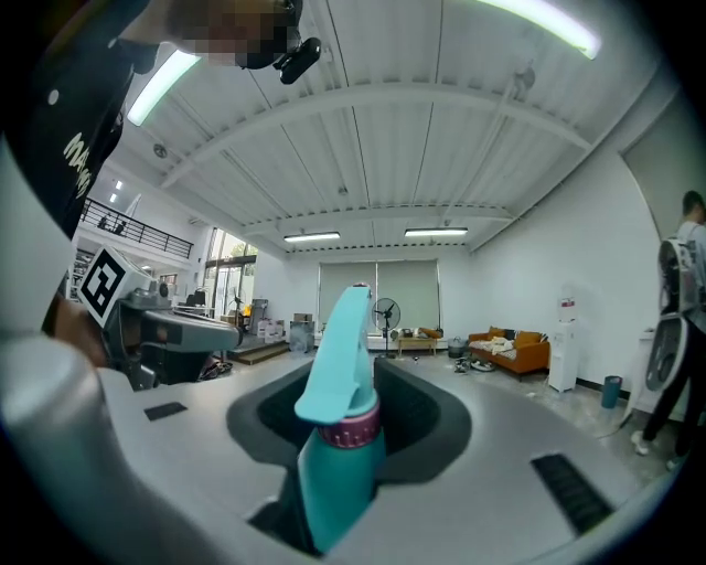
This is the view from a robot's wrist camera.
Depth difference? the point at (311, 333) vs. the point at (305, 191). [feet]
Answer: About 6.8 ft.
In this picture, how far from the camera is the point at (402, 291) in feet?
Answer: About 14.8 ft.
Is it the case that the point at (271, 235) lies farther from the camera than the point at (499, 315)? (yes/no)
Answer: Yes.
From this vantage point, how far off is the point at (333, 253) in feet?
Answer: About 16.3 ft.
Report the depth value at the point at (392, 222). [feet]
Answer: About 10.8 ft.
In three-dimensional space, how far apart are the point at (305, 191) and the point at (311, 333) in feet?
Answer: About 11.6 ft.
